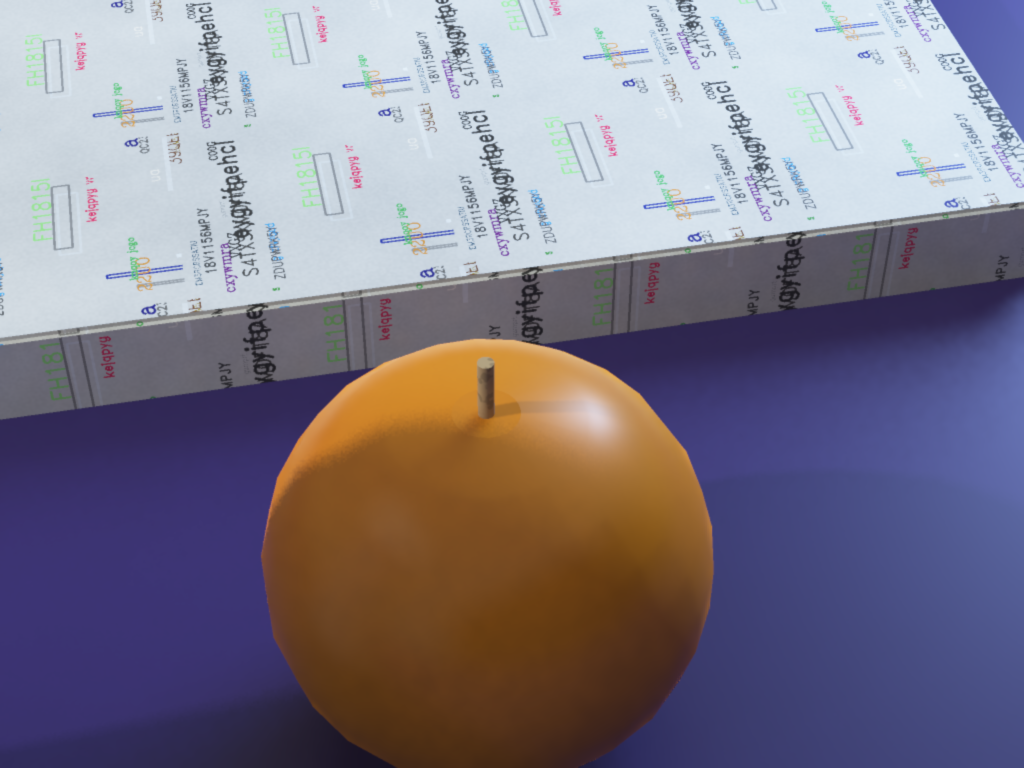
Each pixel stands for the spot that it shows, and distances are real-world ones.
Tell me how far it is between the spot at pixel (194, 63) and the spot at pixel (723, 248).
around 12.8 cm
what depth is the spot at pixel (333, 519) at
around 28.1 cm
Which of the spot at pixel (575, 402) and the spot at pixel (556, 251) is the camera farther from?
the spot at pixel (556, 251)
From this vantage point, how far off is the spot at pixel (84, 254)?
around 38.0 cm
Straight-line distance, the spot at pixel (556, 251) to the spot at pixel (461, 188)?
around 2.8 cm
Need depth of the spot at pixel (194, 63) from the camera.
around 42.8 cm
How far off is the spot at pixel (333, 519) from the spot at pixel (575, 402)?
around 4.0 cm
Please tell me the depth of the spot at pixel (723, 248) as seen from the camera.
around 38.3 cm
